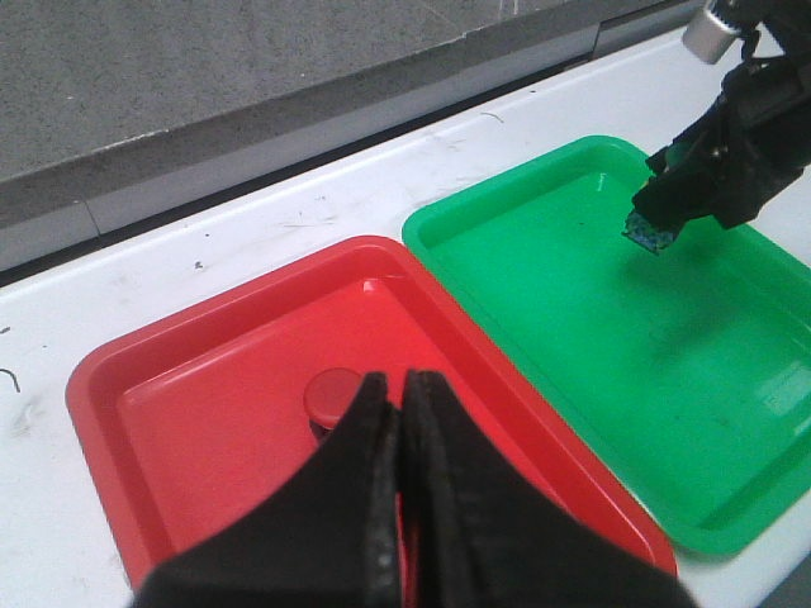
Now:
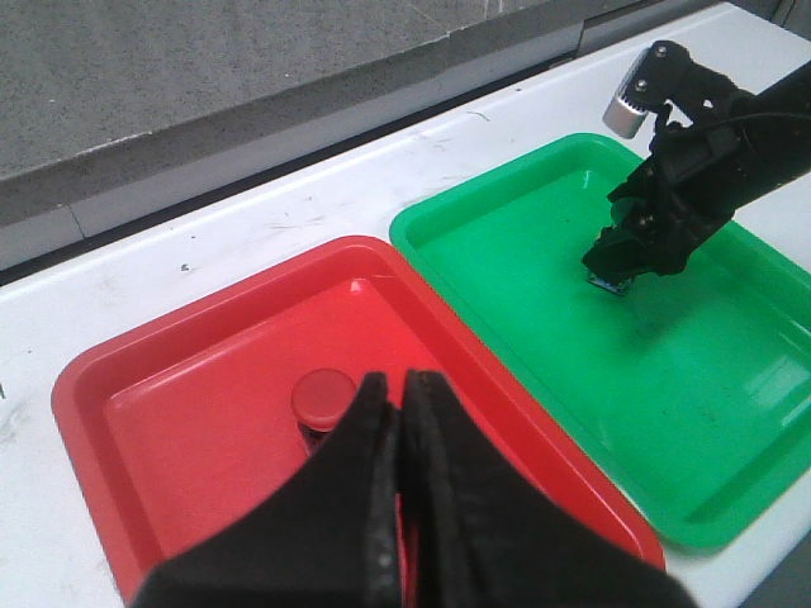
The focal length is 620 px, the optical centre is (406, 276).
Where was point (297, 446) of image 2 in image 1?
[308, 445]
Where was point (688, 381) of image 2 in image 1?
[702, 387]
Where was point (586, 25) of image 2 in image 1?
[602, 27]
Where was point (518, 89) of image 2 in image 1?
[533, 90]
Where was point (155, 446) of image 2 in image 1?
[167, 442]
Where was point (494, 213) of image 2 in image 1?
[508, 215]
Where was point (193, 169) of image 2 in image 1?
[208, 167]
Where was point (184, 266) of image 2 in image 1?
[198, 264]
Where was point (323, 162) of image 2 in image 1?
[337, 162]
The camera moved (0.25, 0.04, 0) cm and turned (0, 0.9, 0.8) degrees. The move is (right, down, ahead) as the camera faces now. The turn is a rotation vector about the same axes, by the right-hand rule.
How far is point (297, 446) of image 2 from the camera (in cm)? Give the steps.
Same point in image 1: (308, 445)
Lens distortion: small
Corrected for the turn = (308, 445) rotated by (0, -0.9, -0.8) degrees = (300, 447)
Parallax in x = 300 - 297 = 3 px, too small to triangulate
Depth by eye: about 40.6 cm
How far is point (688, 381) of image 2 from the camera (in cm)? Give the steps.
Same point in image 1: (702, 387)
Lens distortion: small
Corrected for the turn = (702, 387) rotated by (0, -0.9, -0.8) degrees = (692, 382)
Parallax in x = 692 - 688 = 4 px, too small to triangulate
Depth by eye: about 45.2 cm
